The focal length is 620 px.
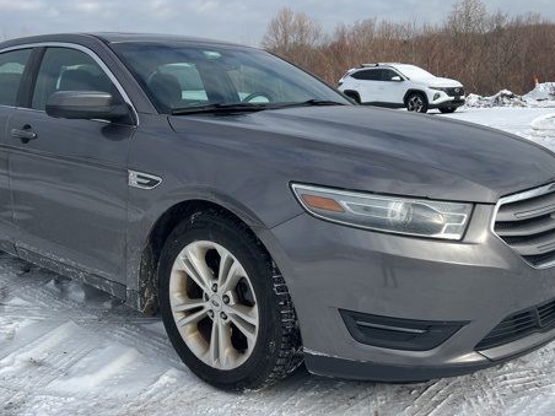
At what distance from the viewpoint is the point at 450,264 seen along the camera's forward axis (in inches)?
87.8

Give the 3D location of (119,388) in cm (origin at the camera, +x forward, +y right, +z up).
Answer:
(280, -71, -81)

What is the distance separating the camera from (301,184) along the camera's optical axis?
7.85ft

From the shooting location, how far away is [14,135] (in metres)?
3.62

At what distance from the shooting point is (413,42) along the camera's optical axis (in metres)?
38.9

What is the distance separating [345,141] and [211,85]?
1.07 meters

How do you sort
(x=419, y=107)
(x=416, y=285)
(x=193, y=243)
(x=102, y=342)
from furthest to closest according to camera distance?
(x=419, y=107), (x=102, y=342), (x=193, y=243), (x=416, y=285)

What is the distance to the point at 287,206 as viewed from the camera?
7.85ft

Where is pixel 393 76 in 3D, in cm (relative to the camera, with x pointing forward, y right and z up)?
(2019, 376, 427)

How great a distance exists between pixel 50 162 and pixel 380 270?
1995 millimetres

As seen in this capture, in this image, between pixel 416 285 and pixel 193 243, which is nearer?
pixel 416 285

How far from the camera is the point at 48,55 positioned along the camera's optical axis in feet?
12.1

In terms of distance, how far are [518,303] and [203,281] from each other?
1.28 metres

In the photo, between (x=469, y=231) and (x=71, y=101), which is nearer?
(x=469, y=231)

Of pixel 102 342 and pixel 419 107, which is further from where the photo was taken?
pixel 419 107

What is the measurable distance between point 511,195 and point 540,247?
24cm

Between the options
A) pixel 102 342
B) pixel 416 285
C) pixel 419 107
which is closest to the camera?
pixel 416 285

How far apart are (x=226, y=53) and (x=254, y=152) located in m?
1.48

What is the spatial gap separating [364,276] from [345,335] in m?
0.26

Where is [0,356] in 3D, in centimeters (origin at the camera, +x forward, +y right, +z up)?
(313, -141, -75)

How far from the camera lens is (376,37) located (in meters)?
40.4

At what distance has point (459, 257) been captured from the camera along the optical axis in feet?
7.33

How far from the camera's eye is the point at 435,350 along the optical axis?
7.58 feet
